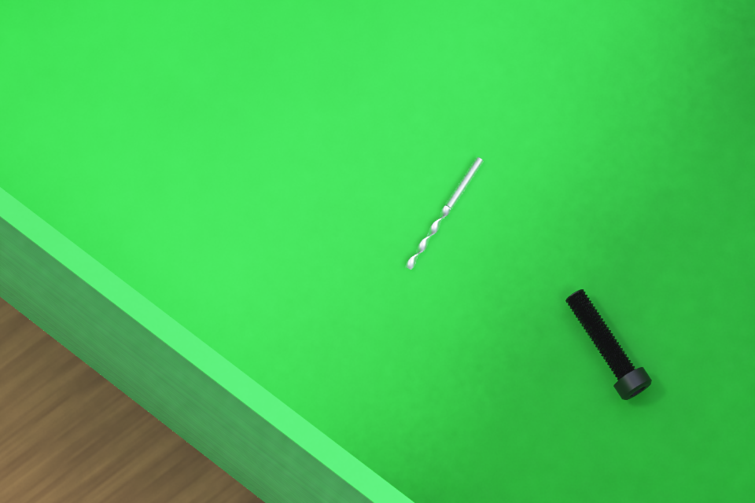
The camera is separated from the spot at column 567, row 301 by seven hundred fifty-two millimetres.
Measured from the camera, the bolt at column 609, row 347 is seven hundred forty-four millimetres away.
The spot at column 259, row 130 lies at a distance from the bolt at column 609, row 347 of about one hundred fifty-three millimetres.
